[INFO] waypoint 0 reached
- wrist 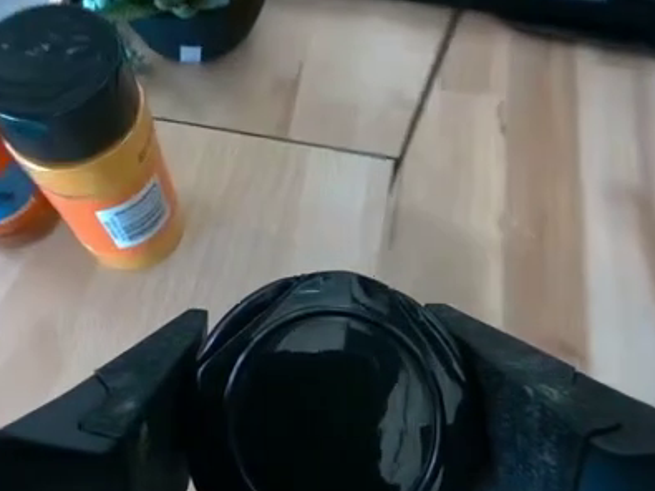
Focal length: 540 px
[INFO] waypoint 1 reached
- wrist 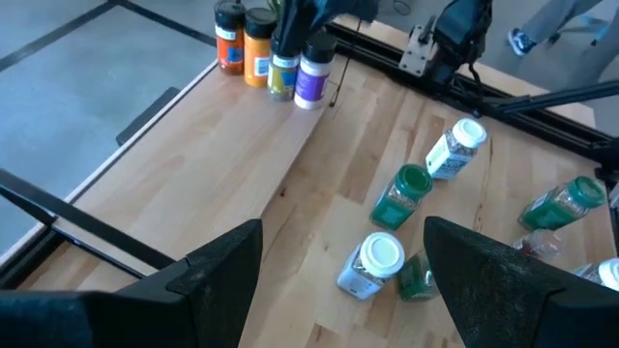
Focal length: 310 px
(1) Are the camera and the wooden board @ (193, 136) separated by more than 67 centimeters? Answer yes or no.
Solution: no
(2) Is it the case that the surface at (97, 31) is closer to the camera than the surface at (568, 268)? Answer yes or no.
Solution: no
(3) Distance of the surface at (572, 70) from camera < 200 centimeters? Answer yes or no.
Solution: no
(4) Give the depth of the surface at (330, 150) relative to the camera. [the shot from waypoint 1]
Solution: 52.4 centimeters
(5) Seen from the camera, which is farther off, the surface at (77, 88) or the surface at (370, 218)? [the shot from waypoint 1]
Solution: the surface at (77, 88)
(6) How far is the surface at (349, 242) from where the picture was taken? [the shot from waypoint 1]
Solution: 43.9 centimeters
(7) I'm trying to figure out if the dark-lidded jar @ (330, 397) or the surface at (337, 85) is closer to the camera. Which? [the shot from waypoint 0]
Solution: the dark-lidded jar @ (330, 397)
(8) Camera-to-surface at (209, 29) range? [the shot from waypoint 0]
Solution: 30.1 centimeters
